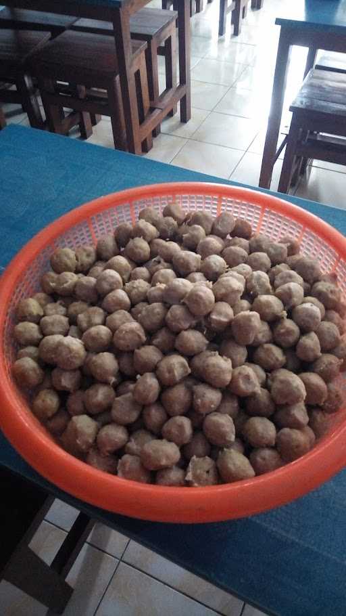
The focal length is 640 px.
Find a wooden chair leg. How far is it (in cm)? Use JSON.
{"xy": [171, 66], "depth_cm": 313.8}
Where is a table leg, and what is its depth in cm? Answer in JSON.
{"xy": [275, 109], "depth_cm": 253.6}
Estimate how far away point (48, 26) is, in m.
3.06
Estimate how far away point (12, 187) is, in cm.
204.6
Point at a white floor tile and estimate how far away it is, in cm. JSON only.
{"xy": [208, 158], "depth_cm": 299.9}
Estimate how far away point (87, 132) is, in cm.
316.1
